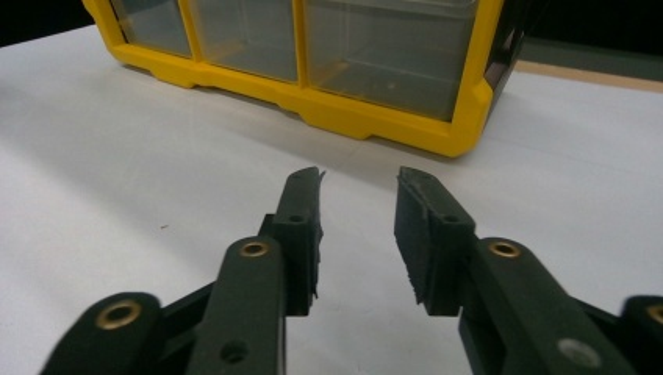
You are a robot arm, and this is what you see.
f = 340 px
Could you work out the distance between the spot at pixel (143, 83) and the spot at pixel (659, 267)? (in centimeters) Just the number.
42
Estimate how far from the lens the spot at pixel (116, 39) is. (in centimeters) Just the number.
36
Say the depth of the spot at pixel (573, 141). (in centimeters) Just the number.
25
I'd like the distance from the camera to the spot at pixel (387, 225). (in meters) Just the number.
0.19
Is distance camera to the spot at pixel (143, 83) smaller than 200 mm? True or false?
false
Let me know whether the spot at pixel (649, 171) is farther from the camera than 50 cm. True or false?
false
